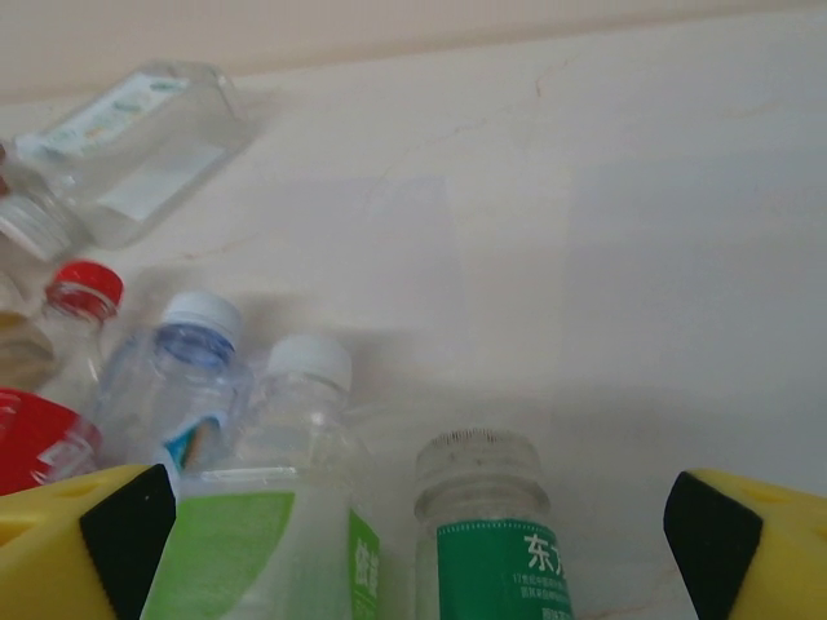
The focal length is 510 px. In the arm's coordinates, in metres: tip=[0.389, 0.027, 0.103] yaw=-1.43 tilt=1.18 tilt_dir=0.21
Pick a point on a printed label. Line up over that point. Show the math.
Printed label: pixel (500, 567)
Where the gripper would land: (447, 559)
Gap right in the picture ~ 0.013 m
Gap up in the picture ~ -0.003 m
Picture right, in the arm's axes = (cos(yaw), sin(yaw)) = (cos(-1.43), sin(-1.43)) = (0.140, -0.990)
Picture up, in the arm's axes = (-sin(yaw), cos(yaw)) = (0.990, 0.140)
Move = gap right * picture right + gap up * picture up = 0.013 * (0.140, -0.990) + (-0.003) * (0.990, 0.140) = (-0.001, -0.013) m
New position = tip + move = (0.389, 0.027) + (-0.001, -0.013) = (0.388, 0.014) m
Length of the move = sqrt((-0.001)**2 + (-0.013)**2) = 0.013 m
Lined up to begin with (within 0.02 m)? 0.013 < 0.02, so yes
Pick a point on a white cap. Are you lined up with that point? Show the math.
White cap: pixel (308, 354)
Where the gripper would land: (447, 559)
Gap right in the picture ~ -0.049 m
Gap up in the picture ~ 0.073 m
Picture right, in the arm's axes = (cos(yaw), sin(yaw)) = (cos(-1.43), sin(-1.43)) = (0.140, -0.990)
Picture up, in the arm's axes = (-sin(yaw), cos(yaw)) = (0.990, 0.140)
Move = gap right * picture right + gap up * picture up = -0.049 * (0.140, -0.990) + 0.073 * (0.990, 0.140) = (0.065, 0.059) m
New position = tip + move = (0.389, 0.027) + (0.065, 0.059) = (0.454, 0.086) m
Length of the move = sqrt(0.065**2 + 0.059**2) = 0.088 m
Lined up (within 0.02 m)? 0.088 >= 0.02, so no
